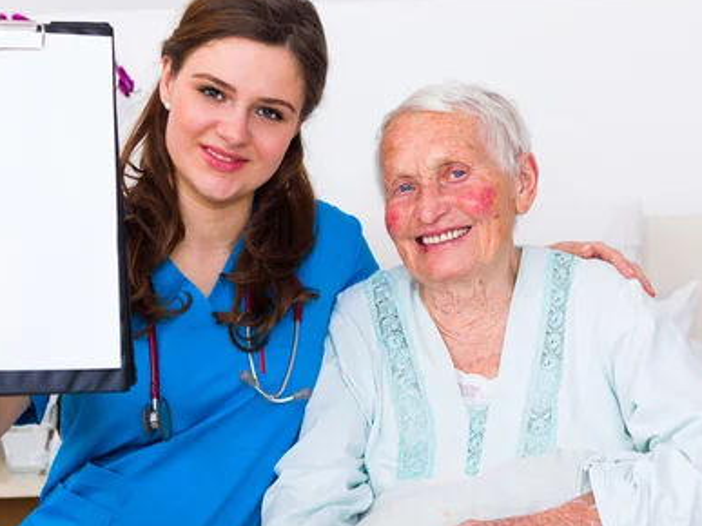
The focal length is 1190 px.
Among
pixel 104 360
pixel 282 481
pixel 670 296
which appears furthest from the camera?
pixel 670 296

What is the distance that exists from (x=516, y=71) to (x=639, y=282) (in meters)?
0.92

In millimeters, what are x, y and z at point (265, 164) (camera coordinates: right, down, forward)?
(-120, -139, 1687)

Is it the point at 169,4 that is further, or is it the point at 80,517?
the point at 169,4

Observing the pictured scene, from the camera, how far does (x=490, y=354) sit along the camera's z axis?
1669 mm

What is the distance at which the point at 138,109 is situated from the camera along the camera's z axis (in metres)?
2.35

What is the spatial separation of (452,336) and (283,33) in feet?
1.59

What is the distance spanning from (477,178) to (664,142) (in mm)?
971

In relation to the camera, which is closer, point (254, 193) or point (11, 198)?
point (11, 198)

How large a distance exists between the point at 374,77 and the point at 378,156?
808 millimetres

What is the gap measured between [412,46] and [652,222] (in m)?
0.61

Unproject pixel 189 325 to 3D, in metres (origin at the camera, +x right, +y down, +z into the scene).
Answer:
(-0.23, 0.09, 1.67)

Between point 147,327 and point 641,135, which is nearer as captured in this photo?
point 147,327

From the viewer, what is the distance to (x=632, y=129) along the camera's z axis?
2498 mm

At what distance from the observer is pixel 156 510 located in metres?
1.60

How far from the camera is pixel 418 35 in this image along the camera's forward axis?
2.50 meters

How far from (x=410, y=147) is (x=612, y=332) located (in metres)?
0.37

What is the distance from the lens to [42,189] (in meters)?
1.35

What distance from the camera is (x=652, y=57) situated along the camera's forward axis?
8.18 feet

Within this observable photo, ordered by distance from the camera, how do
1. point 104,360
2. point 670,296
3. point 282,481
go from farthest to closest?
1. point 670,296
2. point 282,481
3. point 104,360

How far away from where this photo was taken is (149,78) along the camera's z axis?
2528 mm

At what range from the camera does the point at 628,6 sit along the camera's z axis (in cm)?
249

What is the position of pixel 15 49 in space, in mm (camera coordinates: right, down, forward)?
(-377, -239, 1343)
